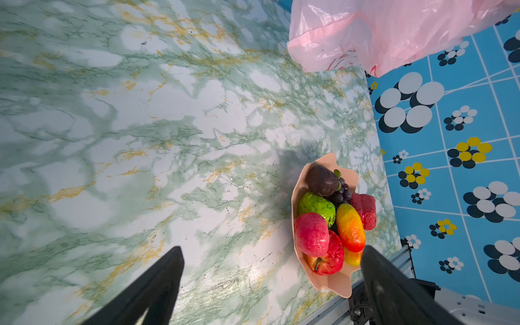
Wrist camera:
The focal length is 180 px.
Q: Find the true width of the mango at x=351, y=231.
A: 4.5 cm
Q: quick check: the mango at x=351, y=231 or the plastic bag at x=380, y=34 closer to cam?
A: the plastic bag
